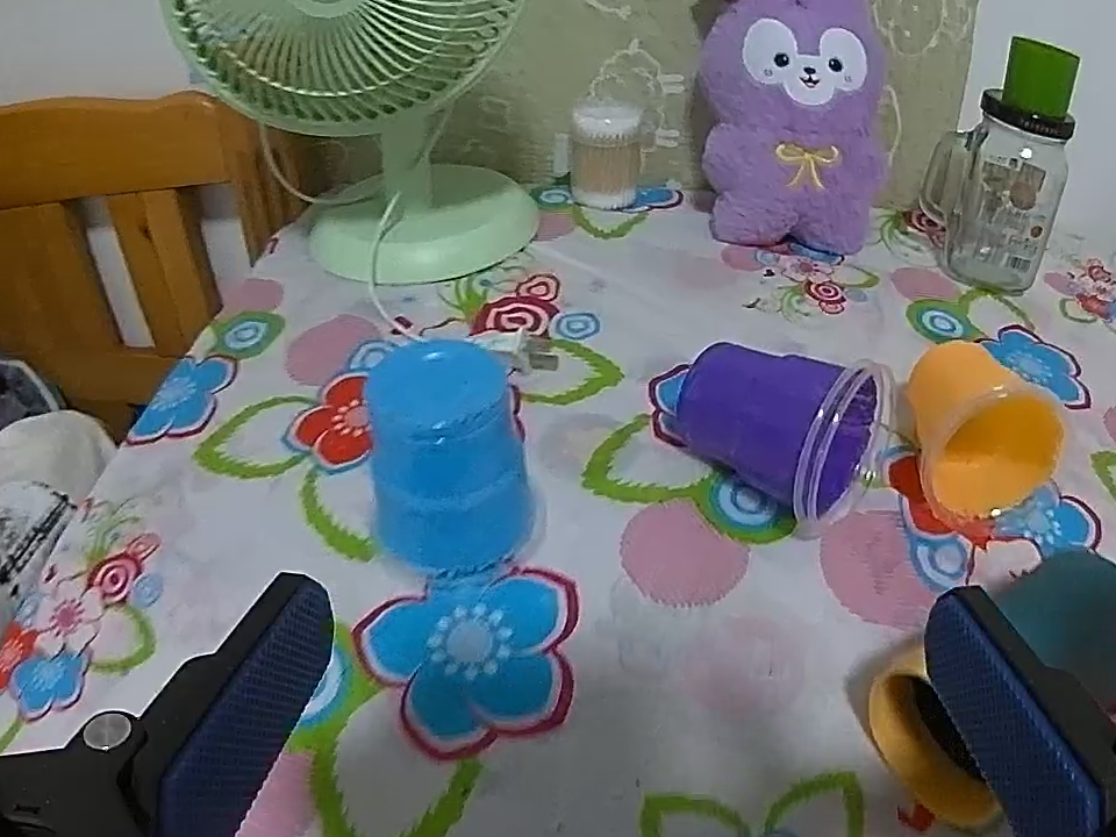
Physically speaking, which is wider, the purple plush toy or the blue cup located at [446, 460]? The purple plush toy.
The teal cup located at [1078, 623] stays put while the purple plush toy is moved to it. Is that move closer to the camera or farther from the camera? Closer.
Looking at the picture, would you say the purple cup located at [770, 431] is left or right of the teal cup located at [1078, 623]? Left.
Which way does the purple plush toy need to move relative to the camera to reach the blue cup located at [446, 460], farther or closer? Closer.
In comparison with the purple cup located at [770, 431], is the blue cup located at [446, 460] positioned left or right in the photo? Left.
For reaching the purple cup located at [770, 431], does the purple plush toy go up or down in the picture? Down.
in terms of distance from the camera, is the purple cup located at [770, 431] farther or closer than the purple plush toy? Closer.
